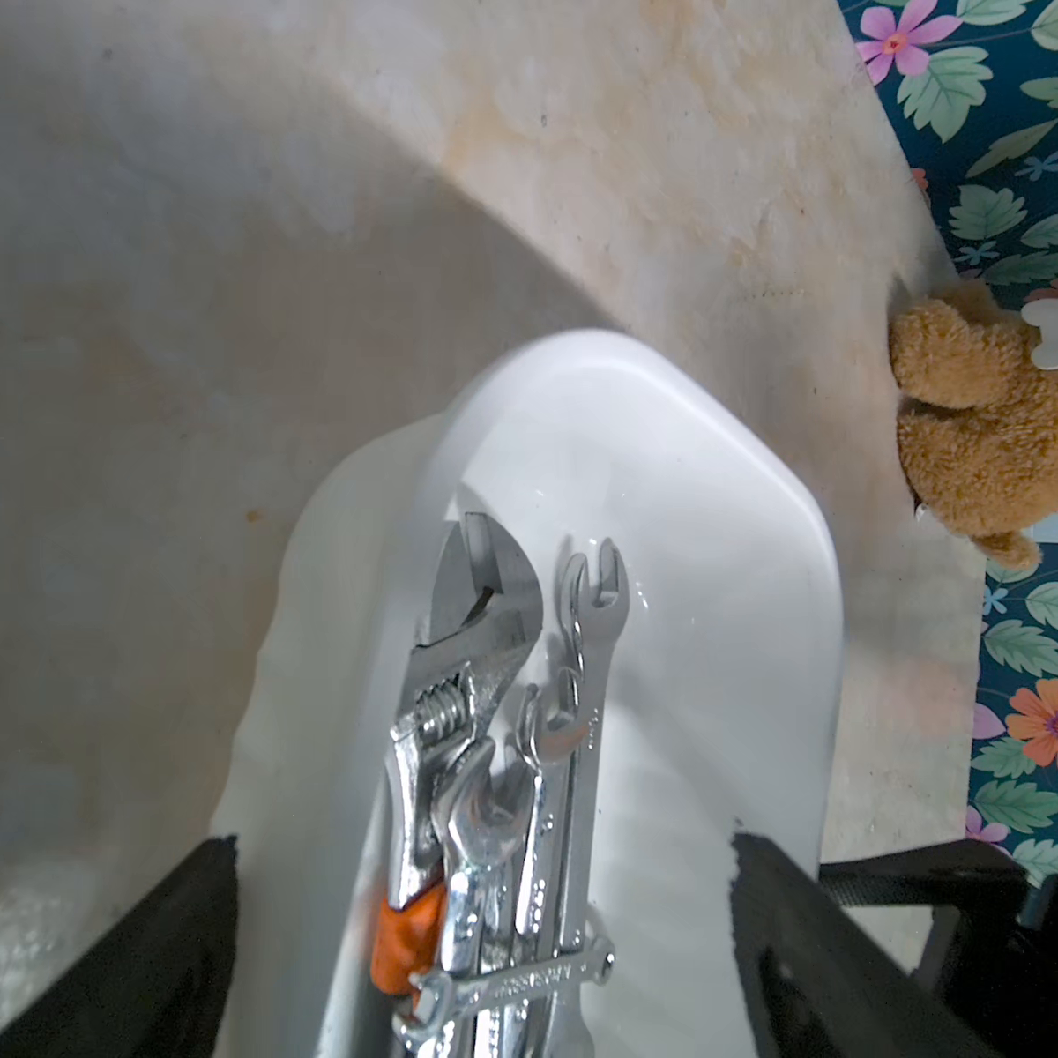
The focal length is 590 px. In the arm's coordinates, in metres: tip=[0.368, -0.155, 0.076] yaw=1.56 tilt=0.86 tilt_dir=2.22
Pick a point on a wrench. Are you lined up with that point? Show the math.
Wrench: pixel (592, 604)
Spot straight below the gripper: (333, 760)
Offset right in the picture ≈ 0.088 m
Offset up in the picture ≈ 0.029 m
Picture right, in the arm's axes = (cos(yaw), sin(yaw)) = (cos(1.56), sin(1.56)) = (0.011, 1.000)
Picture up, in the arm's axes = (-sin(yaw), cos(yaw)) = (-1.000, 0.011)
Move = offset right × picture right + offset up × picture up = 0.088 × (0.011, 1.000) + 0.029 × (-1.000, 0.011) = (-0.028, 0.088) m
New position = tip + move = (0.368, -0.155) + (-0.028, 0.088) = (0.340, -0.067) m
Distance to move = √((-0.028)² + 0.088²) = 0.092 m
Lined up (within 0.02 m)? 0.092 ≥ 0.02, so no
